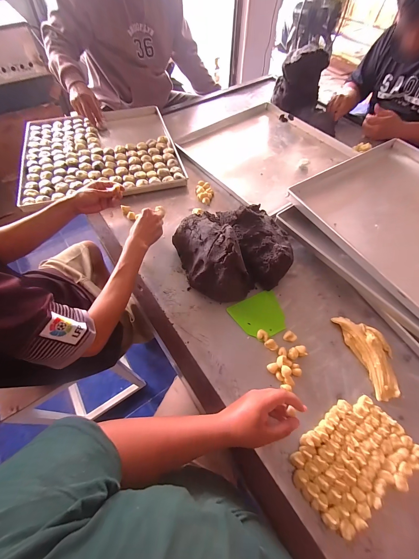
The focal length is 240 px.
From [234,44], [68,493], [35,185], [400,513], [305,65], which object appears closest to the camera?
[68,493]

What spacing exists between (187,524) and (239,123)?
119.4 centimetres

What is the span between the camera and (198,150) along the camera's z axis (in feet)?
2.883

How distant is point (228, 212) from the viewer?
59.2 cm

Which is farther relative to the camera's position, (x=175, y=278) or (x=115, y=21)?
(x=115, y=21)

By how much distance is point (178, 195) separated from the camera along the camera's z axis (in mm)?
764

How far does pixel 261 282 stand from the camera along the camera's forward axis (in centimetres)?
57.0

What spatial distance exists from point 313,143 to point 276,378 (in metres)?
0.891

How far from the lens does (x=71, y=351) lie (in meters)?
0.417

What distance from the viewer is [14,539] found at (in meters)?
0.151

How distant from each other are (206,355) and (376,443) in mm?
339

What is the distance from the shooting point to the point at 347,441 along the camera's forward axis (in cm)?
42.6

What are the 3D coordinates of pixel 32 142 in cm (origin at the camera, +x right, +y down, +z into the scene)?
(-61.5, -47.6, 82.9)

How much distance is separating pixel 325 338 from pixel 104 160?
2.766 ft

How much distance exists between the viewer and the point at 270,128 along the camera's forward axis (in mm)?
960

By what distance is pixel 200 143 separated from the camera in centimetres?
90.5

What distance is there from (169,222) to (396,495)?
2.420ft

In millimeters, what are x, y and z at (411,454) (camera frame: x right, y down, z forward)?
(352, 304, 416)

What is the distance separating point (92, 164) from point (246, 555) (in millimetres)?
938

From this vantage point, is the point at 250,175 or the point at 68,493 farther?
the point at 250,175

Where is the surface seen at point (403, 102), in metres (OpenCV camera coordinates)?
(0.797, -0.726, 0.982)

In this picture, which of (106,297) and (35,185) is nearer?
(106,297)

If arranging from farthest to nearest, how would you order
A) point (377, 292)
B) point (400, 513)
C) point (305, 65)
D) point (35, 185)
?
1. point (305, 65)
2. point (35, 185)
3. point (377, 292)
4. point (400, 513)
